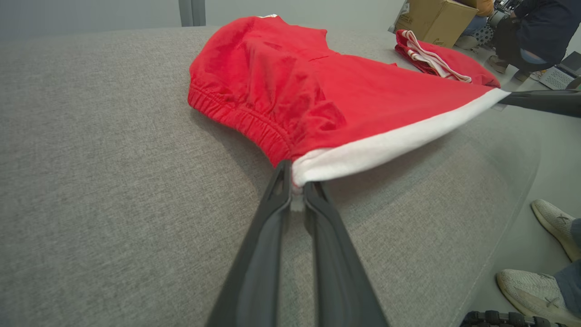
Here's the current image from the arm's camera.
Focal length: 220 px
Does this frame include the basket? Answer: No
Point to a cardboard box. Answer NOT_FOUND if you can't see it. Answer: x=436, y=21
